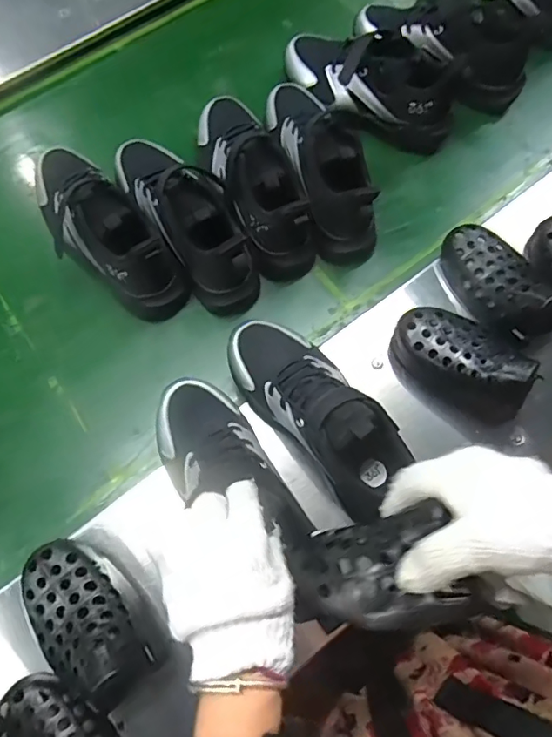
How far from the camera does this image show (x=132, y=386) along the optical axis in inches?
23.07

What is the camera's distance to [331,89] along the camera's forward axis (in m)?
0.681

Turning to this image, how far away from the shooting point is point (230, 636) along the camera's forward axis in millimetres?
330

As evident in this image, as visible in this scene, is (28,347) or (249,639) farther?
(28,347)

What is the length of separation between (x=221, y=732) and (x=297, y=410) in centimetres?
24.7

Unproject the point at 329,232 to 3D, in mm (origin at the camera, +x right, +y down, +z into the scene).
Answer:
(64, -163, 606)

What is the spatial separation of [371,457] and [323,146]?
35.3 cm

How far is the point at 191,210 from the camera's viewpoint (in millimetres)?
538

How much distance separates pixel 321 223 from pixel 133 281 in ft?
0.755

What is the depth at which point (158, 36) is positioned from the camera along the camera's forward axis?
30.62 inches

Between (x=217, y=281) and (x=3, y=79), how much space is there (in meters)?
0.474

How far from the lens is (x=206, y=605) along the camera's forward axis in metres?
0.344

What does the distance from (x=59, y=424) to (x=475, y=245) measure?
51.8 centimetres

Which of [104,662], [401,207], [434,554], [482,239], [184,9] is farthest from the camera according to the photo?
[184,9]

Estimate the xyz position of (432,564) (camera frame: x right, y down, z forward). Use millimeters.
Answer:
(94, 117, 304)

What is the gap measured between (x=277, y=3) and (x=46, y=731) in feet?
3.220

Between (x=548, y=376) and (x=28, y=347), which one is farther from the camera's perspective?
(x=548, y=376)

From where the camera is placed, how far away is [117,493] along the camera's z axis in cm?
55.8

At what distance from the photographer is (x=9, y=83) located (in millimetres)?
724

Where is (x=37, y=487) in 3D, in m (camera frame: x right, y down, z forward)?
(-0.262, 0.131, 0.558)

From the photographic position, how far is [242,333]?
1.729 feet

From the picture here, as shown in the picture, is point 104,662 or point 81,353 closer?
point 104,662

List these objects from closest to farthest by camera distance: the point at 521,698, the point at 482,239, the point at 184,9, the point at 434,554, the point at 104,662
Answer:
the point at 434,554 → the point at 104,662 → the point at 521,698 → the point at 482,239 → the point at 184,9
